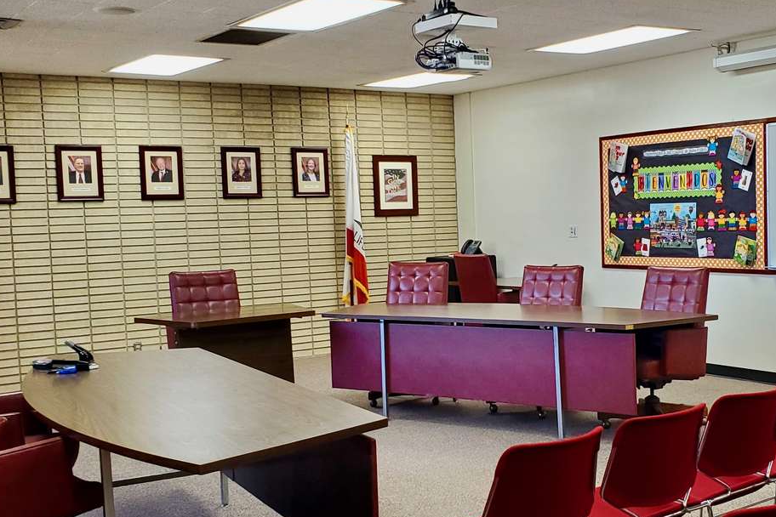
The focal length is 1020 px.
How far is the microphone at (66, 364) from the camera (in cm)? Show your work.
Opposite edges: (31, 364), (93, 355)
Real size parallel to the image plane ≈ 30.7 cm
Apparent size = √((93 − 31)² + (364 − 355)²) = 63 px
Depth = focal length × real size / apparent size = 1020 × 30.7 / 63 = 497.0 cm
